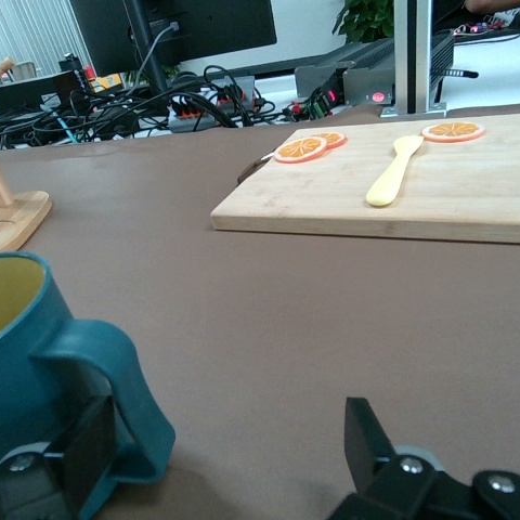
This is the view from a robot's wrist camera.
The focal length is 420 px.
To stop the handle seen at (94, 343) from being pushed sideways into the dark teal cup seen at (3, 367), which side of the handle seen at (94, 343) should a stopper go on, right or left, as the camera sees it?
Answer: Left.
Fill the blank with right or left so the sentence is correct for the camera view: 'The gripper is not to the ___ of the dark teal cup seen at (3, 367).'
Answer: Left.
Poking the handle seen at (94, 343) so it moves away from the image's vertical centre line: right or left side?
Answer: Right.
